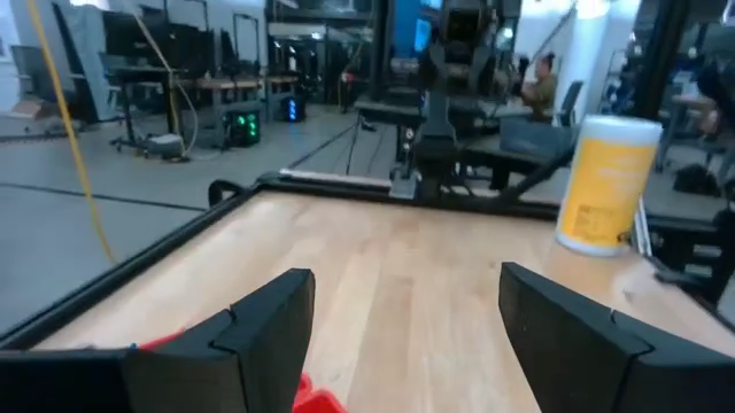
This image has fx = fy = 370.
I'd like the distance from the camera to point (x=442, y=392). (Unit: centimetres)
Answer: 33
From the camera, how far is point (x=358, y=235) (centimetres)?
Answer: 62
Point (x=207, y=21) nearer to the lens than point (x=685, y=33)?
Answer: no
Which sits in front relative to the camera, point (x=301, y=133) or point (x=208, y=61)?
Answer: point (x=208, y=61)
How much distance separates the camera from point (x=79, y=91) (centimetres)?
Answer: 475
